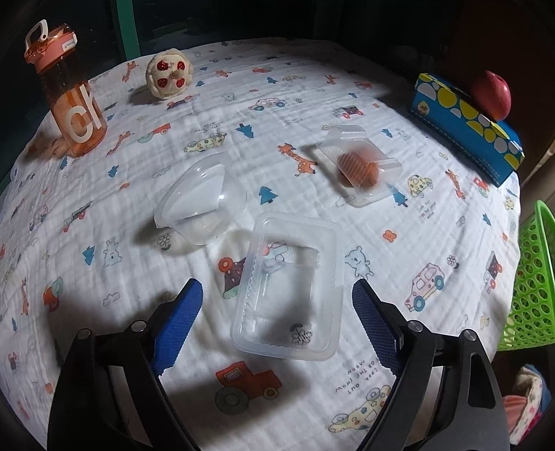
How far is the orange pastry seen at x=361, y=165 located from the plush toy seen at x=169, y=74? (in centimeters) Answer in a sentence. My estimate is 29.8 centimetres.
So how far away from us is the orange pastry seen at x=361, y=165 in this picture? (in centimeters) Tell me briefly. Roughly 18.4 centimetres.
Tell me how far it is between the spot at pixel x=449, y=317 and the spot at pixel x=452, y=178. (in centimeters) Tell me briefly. 18.7 centimetres or so.
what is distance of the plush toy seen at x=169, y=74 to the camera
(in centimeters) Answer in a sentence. It's 23.5 centimetres away.
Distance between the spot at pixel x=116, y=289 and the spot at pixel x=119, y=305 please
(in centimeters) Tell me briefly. About 1.3 centimetres, straight-line.
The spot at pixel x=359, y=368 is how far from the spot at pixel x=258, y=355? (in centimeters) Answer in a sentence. That's roughly 6.8 centimetres.
